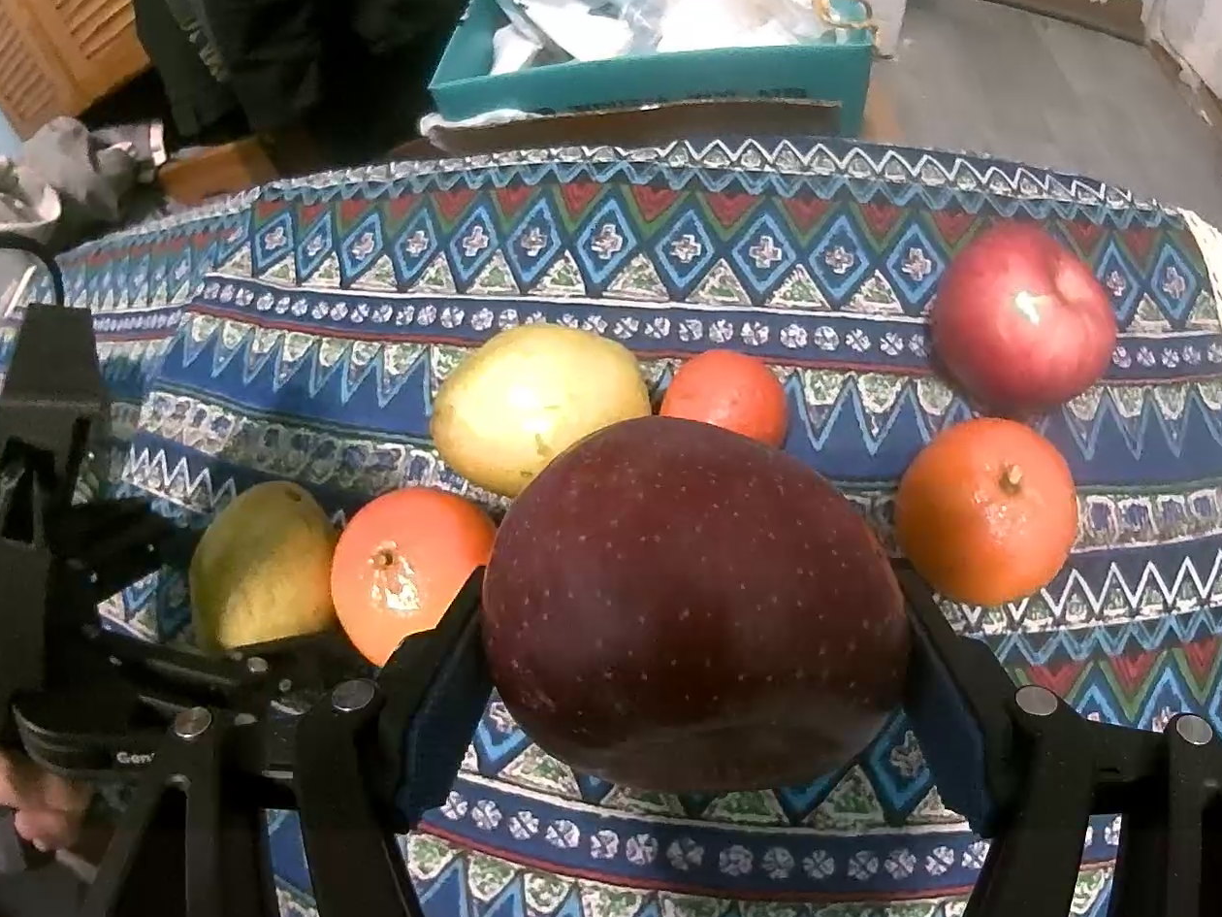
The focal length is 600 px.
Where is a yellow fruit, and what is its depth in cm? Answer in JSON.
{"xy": [538, 386], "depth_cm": 18.9}
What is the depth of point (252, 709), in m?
0.127
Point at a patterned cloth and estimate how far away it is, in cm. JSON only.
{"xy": [285, 329], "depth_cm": 26.7}
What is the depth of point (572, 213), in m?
0.269
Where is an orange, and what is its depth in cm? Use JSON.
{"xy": [986, 500], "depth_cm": 16.6}
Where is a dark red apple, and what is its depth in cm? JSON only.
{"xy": [695, 613], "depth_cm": 7.6}
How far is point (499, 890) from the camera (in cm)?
15.1
